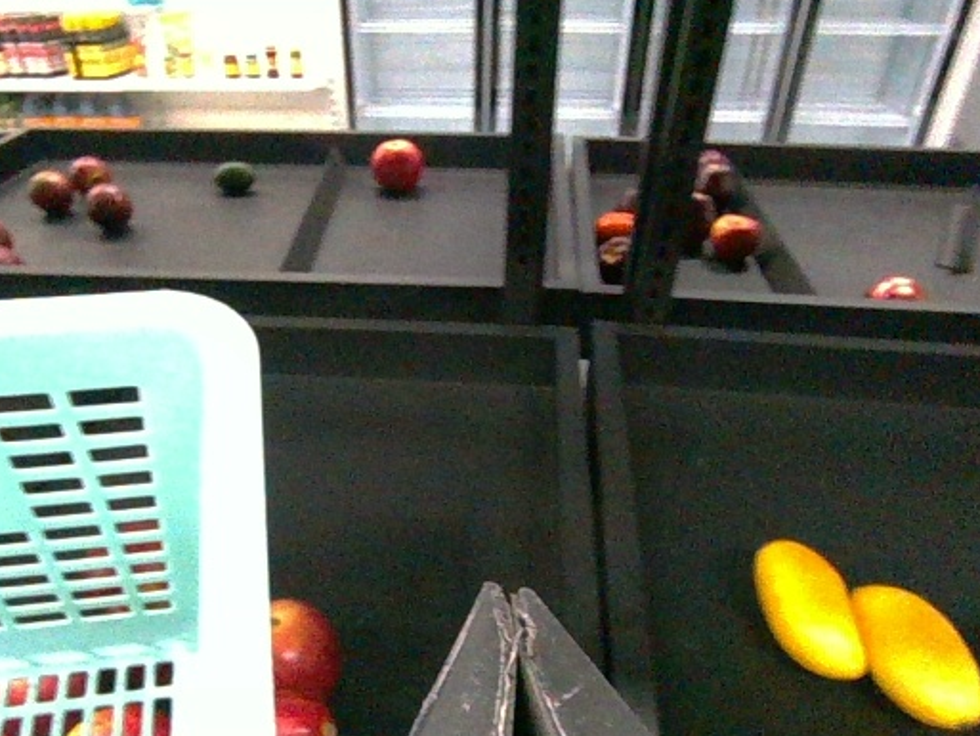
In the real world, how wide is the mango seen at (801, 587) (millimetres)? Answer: 64 millimetres
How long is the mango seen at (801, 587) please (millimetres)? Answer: 115 millimetres
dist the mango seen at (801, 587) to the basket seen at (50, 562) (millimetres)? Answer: 527 millimetres
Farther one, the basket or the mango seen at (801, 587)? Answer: The mango
